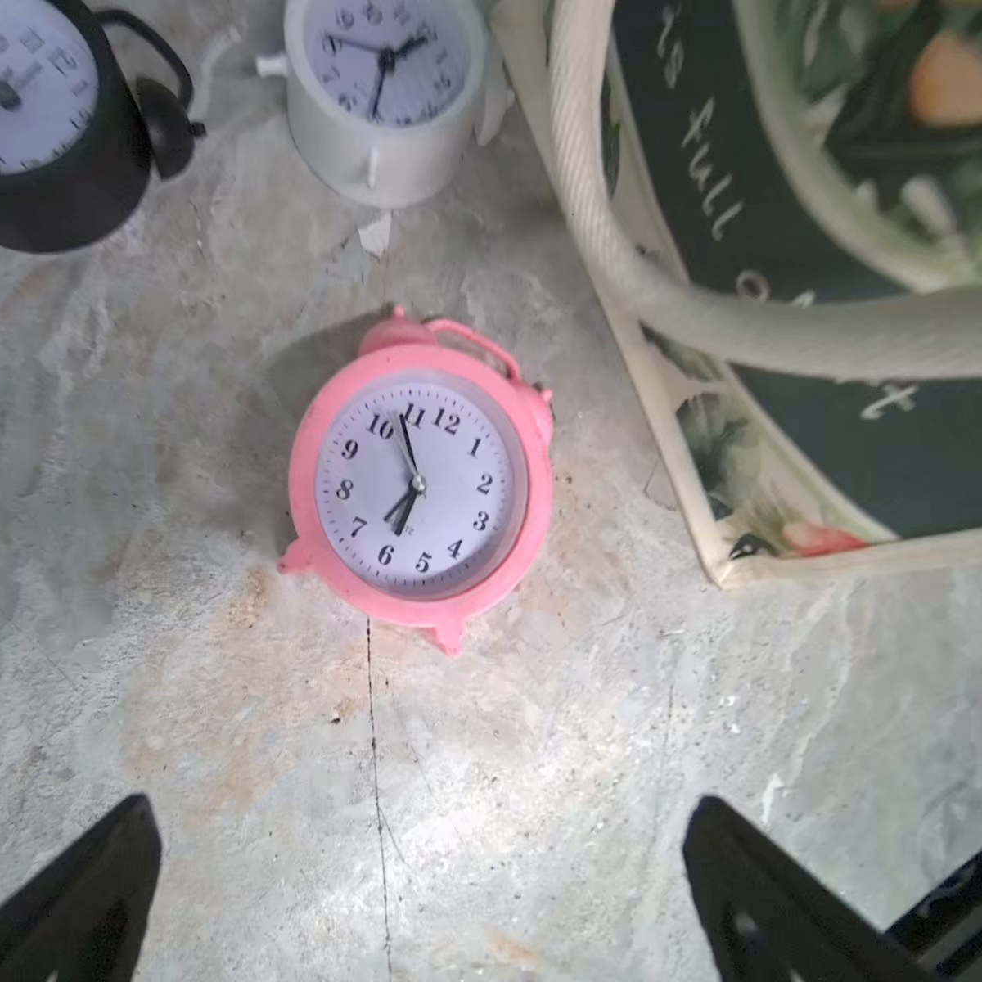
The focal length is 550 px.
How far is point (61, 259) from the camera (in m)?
0.237
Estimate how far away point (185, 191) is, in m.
0.248
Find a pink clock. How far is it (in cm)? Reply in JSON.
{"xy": [418, 455], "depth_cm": 23.1}
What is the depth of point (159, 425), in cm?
23.7
